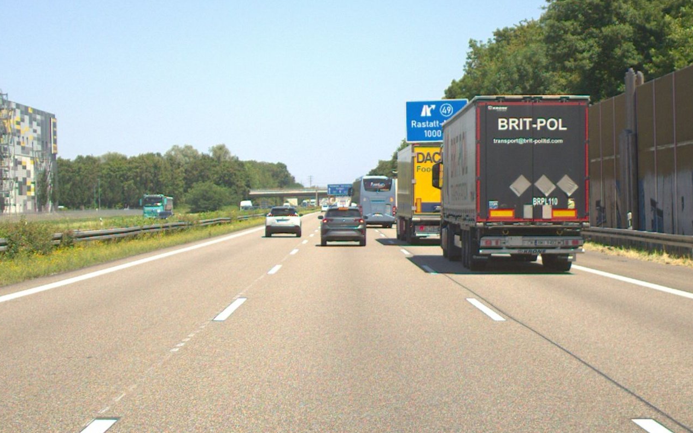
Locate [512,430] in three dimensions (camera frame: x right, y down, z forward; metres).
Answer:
(1.14, 1.46, 12.83)

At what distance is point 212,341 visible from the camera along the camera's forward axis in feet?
69.7

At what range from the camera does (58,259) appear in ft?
146

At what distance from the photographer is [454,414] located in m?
13.9

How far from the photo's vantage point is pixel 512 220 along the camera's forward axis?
4081cm

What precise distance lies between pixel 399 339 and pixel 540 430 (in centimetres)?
882

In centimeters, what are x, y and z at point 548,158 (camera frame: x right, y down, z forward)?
(440, -125, 4081)

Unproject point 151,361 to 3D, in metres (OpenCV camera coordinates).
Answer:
(-1.93, 1.43, 18.51)

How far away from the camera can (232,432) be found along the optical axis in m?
12.7

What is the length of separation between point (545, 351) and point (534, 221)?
21.3 meters

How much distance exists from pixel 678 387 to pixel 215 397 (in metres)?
3.93

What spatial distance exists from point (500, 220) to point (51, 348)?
851 inches

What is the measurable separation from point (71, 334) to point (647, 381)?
8.42 m

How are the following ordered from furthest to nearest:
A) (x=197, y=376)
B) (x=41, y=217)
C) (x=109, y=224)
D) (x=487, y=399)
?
(x=109, y=224)
(x=41, y=217)
(x=197, y=376)
(x=487, y=399)

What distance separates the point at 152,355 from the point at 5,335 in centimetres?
322

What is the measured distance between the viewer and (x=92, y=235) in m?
55.1

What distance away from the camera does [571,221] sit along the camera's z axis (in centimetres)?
4082

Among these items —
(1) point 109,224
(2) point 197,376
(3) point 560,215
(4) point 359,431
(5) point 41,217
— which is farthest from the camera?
(1) point 109,224

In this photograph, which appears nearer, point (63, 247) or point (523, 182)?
point (523, 182)

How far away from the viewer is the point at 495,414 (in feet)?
45.7

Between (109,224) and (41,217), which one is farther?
(109,224)

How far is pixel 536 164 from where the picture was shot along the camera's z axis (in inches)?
1606
